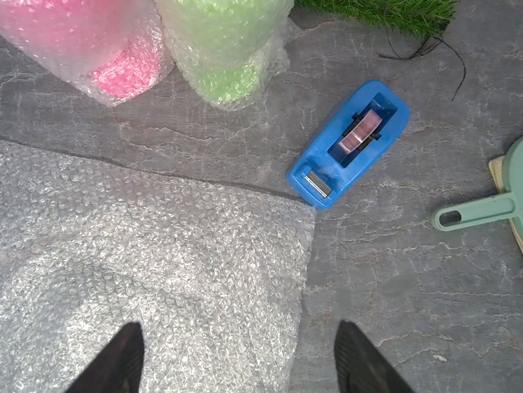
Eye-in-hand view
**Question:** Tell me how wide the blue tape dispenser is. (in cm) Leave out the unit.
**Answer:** 5.6

